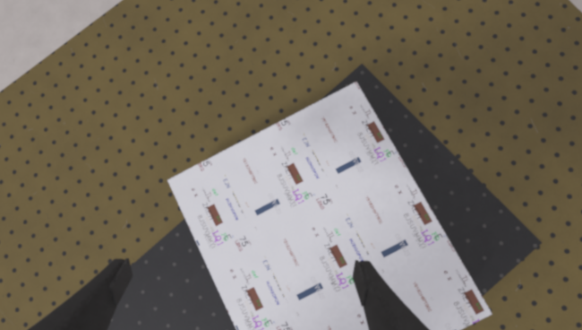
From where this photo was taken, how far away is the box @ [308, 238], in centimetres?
around 22.5 centimetres
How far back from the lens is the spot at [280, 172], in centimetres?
around 23.4 centimetres
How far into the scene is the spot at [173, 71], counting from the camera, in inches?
around 11.9 inches
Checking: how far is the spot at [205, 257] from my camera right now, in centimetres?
around 22.4 centimetres
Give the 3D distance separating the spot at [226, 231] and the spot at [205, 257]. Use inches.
around 1.0 inches
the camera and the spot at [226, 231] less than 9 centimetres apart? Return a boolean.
false
